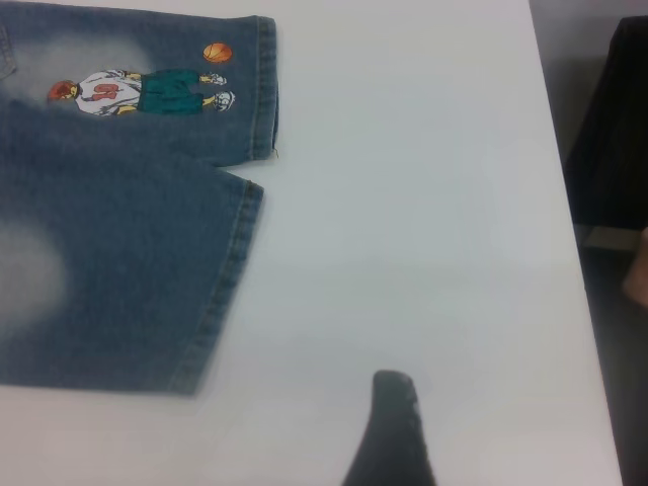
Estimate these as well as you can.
From the viewpoint of this shot, is the point at (x=318, y=236) under 20 cm away?
=> no
Would the point at (x=514, y=274) be farther from the viewpoint than the point at (x=431, y=120)?
=> no
Along the viewing direction, how far away is the leg at (x=111, y=294)? Round it.
=> 46 cm
I want to know how far the point at (x=21, y=273) is from the camera. Round it.
=> 46 cm
Which sits further from the lens, the point at (x=57, y=83) or the point at (x=357, y=425)?
=> the point at (x=57, y=83)
